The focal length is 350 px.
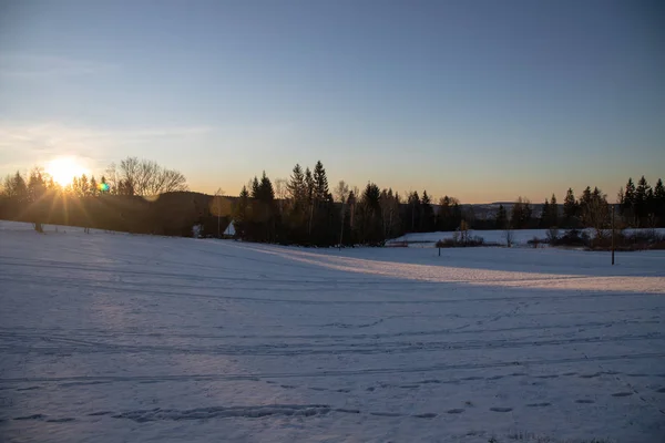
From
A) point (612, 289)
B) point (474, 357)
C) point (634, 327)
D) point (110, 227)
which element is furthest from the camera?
point (110, 227)

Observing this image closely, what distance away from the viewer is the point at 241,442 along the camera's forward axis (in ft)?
16.6

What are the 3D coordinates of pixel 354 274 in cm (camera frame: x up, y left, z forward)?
(-342, -140, 2298)

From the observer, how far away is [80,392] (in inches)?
248

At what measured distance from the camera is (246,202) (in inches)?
2430

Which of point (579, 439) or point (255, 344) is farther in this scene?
point (255, 344)

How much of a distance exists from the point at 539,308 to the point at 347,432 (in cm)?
1089

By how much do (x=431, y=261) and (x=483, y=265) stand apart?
4.96 metres

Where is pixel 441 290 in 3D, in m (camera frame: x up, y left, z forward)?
(-3.37, -5.31, 17.20)

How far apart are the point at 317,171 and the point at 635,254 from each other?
46.5 meters

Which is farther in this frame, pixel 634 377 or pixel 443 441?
pixel 634 377

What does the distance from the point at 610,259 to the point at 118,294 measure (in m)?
42.1

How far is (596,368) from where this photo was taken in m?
7.66

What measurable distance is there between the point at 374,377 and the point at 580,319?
27.6 ft

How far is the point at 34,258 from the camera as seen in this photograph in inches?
770

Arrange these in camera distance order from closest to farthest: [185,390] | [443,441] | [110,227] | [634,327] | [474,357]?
[443,441]
[185,390]
[474,357]
[634,327]
[110,227]

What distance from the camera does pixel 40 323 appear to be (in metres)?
9.91

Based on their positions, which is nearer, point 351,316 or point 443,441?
point 443,441

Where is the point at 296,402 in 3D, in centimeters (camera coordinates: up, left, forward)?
(-320, 64, 625)

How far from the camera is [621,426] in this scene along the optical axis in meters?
5.63

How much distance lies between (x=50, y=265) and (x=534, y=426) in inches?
855

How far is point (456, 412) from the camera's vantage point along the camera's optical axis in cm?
602

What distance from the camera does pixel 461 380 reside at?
7152mm
